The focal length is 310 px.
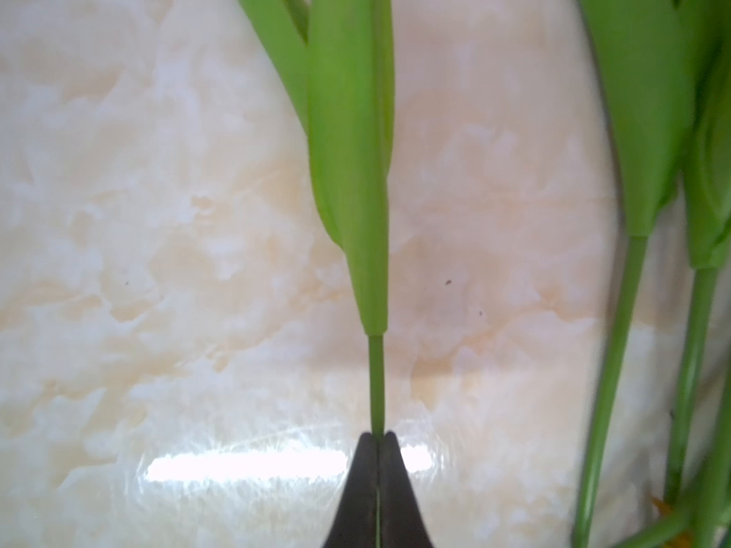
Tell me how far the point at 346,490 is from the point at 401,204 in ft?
0.262

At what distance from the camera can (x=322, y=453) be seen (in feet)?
0.394

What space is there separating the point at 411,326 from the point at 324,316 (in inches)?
1.27

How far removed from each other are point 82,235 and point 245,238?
56mm

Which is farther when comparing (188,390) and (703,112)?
(188,390)

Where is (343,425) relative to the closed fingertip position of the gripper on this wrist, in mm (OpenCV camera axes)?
(-10, 4, 24)

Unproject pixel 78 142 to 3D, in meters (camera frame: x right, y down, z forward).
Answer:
(-0.095, -0.041, 0.105)

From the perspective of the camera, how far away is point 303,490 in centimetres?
12.2

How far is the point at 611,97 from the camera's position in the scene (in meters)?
0.094

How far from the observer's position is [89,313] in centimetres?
11.3

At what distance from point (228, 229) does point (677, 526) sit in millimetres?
181

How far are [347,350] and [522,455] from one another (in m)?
0.080

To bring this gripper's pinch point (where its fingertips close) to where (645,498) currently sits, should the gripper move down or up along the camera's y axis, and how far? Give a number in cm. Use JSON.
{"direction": "down", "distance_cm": 3.4}

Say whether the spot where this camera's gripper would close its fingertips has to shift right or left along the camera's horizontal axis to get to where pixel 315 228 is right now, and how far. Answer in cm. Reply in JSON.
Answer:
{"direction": "left", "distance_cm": 1.9}

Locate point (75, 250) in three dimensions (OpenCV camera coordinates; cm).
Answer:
(-10.1, -0.8, 11.0)

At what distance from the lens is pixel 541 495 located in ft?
0.399

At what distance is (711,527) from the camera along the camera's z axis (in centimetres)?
9.4

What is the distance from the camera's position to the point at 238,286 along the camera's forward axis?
11.1 cm

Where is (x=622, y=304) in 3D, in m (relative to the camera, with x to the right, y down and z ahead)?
(0.091, 0.010, 0.105)

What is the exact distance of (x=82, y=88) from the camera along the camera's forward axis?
0.103 m

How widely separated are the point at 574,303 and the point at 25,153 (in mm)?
196

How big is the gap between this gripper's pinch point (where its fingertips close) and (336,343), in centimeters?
3.6

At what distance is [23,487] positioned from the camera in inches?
4.85
